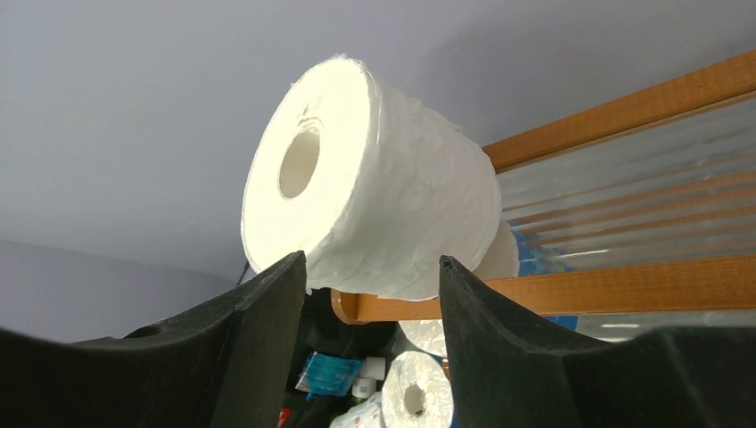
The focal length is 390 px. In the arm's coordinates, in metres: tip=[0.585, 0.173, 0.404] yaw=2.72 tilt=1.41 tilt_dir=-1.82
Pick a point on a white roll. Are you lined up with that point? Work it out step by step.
White roll: pixel (371, 192)
Going straight down, the gripper lands at: (370, 260)
Gap right in the picture ≈ 0.004 m
Gap up in the picture ≈ 0.027 m
Picture right, in the arm's axes = (cos(yaw), sin(yaw)) = (cos(2.72), sin(2.72)) = (-0.912, 0.409)
Picture up, in the arm's axes = (-sin(yaw), cos(yaw)) = (-0.409, -0.912)
Move = gap right × picture right + gap up × picture up = 0.004 × (-0.912, 0.409) + 0.027 × (-0.409, -0.912) = (-0.015, -0.023) m
Goal = tip + move = (0.585, 0.173) + (-0.015, -0.023) = (0.570, 0.150) m
Length of the move = √((-0.015)² + (-0.023)²) = 0.027 m
Lined up (within 0.02 m)? 0.027 ≥ 0.02, so no
